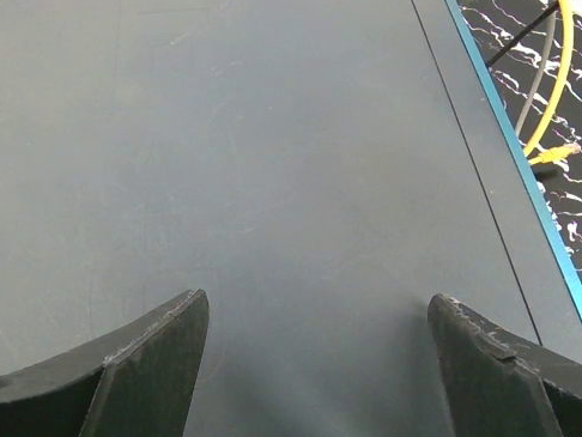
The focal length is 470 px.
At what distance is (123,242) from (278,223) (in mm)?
61

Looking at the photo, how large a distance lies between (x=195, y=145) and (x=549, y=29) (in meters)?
0.587

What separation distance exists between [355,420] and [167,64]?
18.4cm

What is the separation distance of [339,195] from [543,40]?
0.572m

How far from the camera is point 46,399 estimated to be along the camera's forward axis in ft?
0.218

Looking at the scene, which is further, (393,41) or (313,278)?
(393,41)

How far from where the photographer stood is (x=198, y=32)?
24.3 cm

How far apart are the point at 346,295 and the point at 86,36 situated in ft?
0.642

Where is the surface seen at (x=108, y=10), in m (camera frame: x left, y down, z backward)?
(0.097, -0.111, -0.261)

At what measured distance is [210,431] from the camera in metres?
0.146

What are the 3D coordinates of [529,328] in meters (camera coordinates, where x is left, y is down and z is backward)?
(-0.078, 0.036, -0.146)

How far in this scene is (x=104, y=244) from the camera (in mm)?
187

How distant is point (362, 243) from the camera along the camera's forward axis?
0.171 meters

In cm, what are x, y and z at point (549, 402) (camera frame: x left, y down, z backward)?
(-4.1, 2.9, -6.9)

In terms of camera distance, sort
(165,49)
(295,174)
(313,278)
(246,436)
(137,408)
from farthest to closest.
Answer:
(165,49), (295,174), (313,278), (246,436), (137,408)

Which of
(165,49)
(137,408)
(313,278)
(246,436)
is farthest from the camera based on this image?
(165,49)

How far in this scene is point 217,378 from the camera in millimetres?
154

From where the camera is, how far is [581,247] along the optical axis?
1.571ft

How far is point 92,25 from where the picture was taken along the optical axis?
257 mm

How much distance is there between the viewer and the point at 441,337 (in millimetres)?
136

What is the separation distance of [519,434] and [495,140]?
0.435ft

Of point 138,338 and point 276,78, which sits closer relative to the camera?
point 138,338

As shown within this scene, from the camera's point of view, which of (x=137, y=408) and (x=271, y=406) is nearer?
(x=137, y=408)
